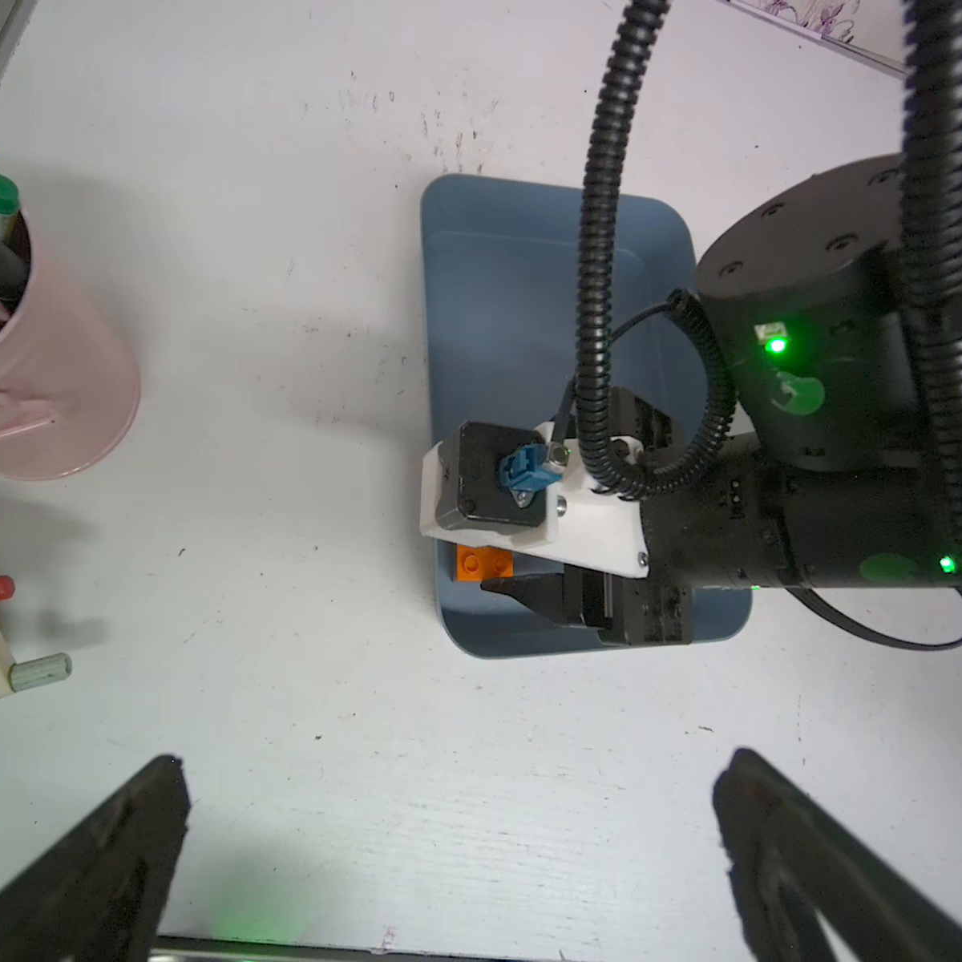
[request] What would it take, sideways and vertically, for the arm to point at the tray seen at [495, 274], in inches?
[reply] Move the gripper 1.0 inches right and 1.4 inches up.
[request] Is the gripper going to be short of the tray seen at [495, 274] even after moving 20 inches in the direction it points?
[reply] no
